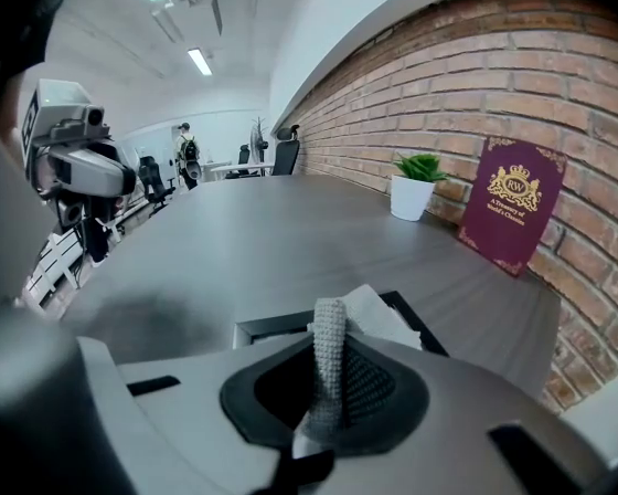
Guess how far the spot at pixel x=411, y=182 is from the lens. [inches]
~12.2 inches
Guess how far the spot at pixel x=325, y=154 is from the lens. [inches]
~44.4 inches
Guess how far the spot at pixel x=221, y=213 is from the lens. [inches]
~15.9 inches
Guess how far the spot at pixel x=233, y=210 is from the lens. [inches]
~16.6 inches
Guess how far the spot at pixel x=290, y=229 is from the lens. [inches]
~12.3 inches
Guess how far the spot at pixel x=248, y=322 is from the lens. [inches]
~5.4 inches
